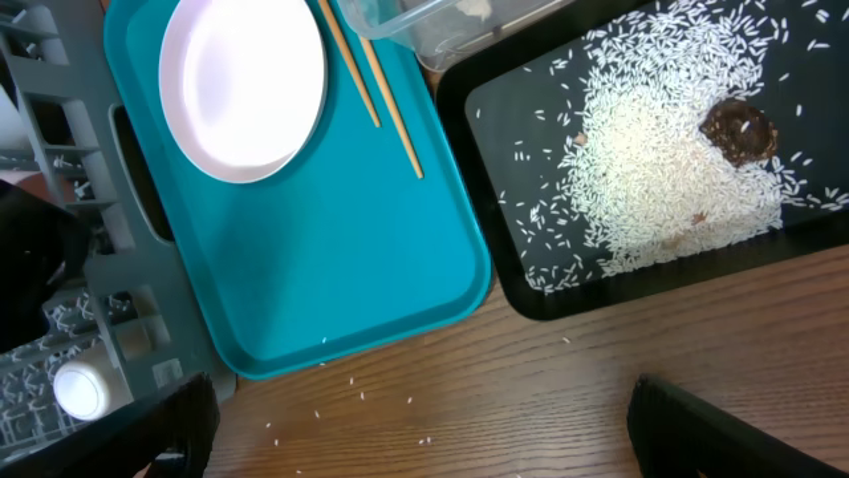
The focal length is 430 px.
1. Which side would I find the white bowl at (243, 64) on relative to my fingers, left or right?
For the white bowl at (243, 64), it's left.
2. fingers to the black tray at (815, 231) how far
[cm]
It's 29.0 centimeters.
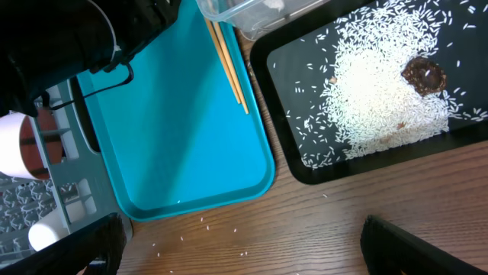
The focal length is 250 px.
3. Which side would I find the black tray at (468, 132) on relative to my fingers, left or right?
For the black tray at (468, 132), it's right.
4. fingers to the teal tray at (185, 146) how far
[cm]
It's 31.3 centimeters.
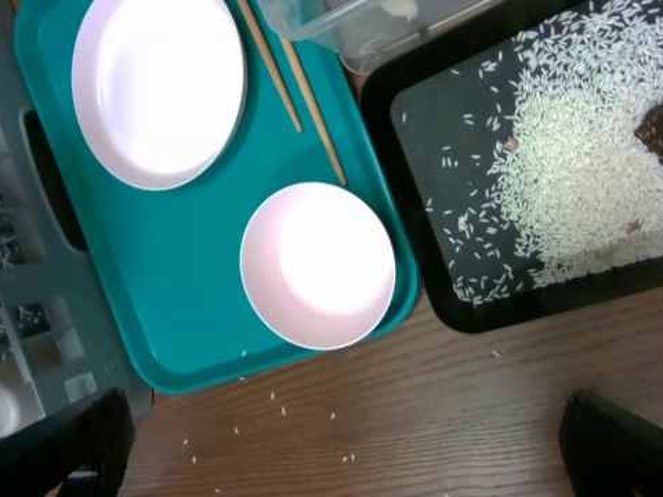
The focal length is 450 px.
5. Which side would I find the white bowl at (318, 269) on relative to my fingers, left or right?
For the white bowl at (318, 269), it's left.
